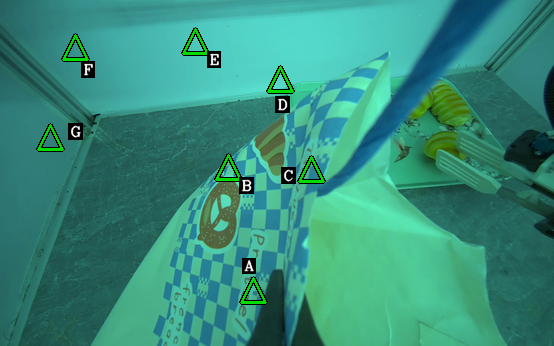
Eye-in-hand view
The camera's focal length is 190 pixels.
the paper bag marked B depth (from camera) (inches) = 6.3
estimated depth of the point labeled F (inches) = 15.2
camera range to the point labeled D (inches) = 20.6
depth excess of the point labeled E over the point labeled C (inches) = 13.3
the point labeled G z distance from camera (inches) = 16.5
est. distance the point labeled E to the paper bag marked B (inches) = 15.3
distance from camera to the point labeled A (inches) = 4.5
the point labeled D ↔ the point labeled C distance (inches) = 19.6
